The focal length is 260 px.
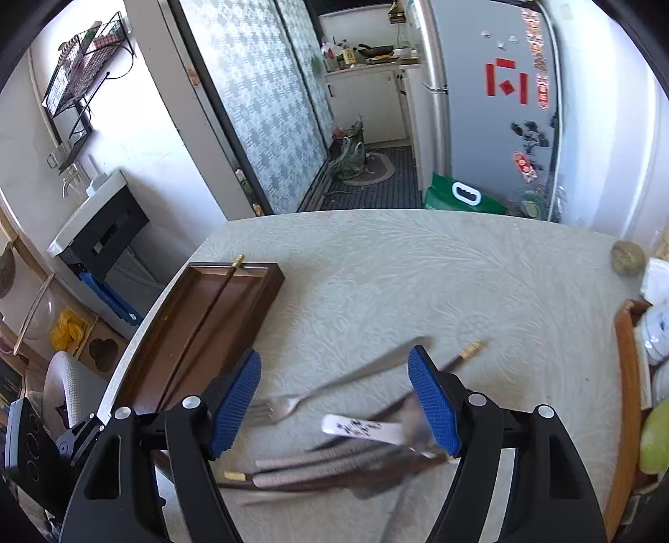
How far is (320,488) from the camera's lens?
0.515 ft

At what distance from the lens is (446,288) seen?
0.252 metres

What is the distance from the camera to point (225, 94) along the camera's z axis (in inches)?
27.02

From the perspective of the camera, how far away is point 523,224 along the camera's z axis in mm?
278

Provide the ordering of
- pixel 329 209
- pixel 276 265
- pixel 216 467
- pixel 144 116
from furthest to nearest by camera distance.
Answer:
1. pixel 329 209
2. pixel 144 116
3. pixel 276 265
4. pixel 216 467

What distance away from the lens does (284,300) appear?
30.2 centimetres

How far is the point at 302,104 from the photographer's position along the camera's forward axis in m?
1.267

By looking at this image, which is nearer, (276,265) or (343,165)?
(276,265)

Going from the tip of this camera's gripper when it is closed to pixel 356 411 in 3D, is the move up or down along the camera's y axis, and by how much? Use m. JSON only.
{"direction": "down", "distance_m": 0.074}

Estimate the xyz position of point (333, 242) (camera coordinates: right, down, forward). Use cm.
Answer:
(0.0, -5.4, 35.0)

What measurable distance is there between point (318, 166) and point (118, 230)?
121.7 centimetres

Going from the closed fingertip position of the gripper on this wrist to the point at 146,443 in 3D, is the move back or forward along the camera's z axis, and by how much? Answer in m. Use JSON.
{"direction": "back", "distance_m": 0.075}

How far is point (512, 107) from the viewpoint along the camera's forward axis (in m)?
0.459

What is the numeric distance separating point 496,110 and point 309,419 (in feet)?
2.682

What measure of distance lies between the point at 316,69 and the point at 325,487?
2.158 meters

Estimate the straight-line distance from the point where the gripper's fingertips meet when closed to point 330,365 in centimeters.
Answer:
11.2

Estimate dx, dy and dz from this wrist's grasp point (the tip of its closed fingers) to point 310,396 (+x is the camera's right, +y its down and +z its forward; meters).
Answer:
(-0.023, 0.068, 0.087)

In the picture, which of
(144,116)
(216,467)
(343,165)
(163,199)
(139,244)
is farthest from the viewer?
(343,165)

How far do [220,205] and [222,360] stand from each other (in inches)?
24.01

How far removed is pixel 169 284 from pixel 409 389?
42.2 centimetres

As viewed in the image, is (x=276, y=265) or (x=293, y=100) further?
(x=293, y=100)

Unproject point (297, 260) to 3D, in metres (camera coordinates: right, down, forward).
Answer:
(-0.049, -0.029, 0.344)

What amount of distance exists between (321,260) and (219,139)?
0.706 meters

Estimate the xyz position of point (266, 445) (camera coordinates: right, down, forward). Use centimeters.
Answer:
(-6.0, 14.8, 19.2)

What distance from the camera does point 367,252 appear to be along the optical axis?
0.318 metres

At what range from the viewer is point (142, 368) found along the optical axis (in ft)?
0.892

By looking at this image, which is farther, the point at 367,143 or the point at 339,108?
the point at 367,143
